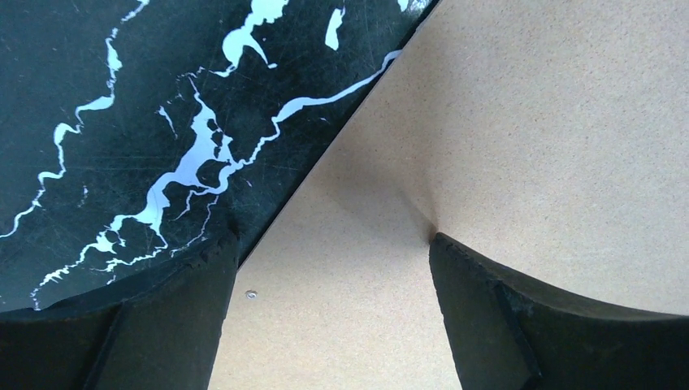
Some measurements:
[request] Which is nearer to the camera, would you say: the point at 406,59 or the point at 63,236?
[reply] The point at 406,59 is closer to the camera.
[request] Depth comparison between the point at 87,307 and the point at 394,30: which is farther?
[reply] Probably the point at 394,30.
[request] Depth to the point at 552,49, please.
[reply] It's about 0.11 m away.
